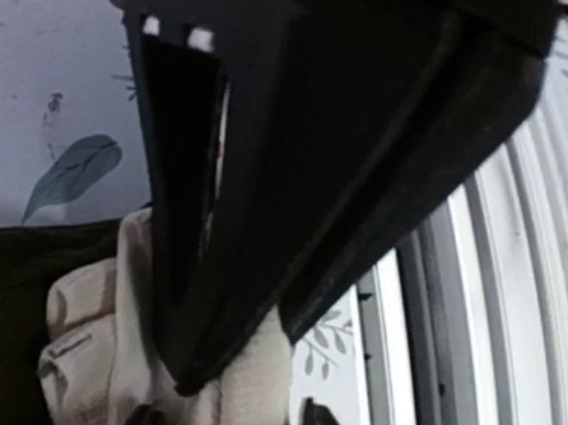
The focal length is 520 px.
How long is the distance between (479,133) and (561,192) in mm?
153

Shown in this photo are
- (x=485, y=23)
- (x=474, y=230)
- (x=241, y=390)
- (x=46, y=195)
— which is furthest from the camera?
(x=474, y=230)

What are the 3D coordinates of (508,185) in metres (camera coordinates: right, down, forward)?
(0.085, -0.009, 0.185)

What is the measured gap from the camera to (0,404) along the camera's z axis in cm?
8.9

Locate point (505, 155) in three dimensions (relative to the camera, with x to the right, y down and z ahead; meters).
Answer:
(0.087, -0.021, 0.189)

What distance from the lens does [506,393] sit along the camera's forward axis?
6.26 inches

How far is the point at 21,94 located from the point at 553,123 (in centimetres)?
20.9

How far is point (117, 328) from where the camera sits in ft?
0.31

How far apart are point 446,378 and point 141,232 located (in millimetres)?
120

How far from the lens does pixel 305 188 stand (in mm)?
61

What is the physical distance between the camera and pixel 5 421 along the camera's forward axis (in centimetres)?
9.0

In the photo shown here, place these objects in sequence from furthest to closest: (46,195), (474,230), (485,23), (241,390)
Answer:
(474,230) > (46,195) > (241,390) > (485,23)

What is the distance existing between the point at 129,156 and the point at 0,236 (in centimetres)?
4.1

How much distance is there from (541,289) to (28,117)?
18.0 cm

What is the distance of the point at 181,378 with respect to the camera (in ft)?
0.29

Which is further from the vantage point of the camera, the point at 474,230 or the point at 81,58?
the point at 474,230

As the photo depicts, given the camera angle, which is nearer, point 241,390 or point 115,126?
point 241,390

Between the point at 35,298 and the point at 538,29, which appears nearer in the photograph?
the point at 538,29

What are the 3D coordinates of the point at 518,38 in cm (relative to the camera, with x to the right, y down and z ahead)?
(3.2, -2.2, 6.1)

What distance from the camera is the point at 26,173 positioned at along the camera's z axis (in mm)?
113

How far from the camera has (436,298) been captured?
0.561 ft

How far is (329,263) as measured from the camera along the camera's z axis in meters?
0.08

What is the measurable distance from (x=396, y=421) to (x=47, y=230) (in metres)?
0.12
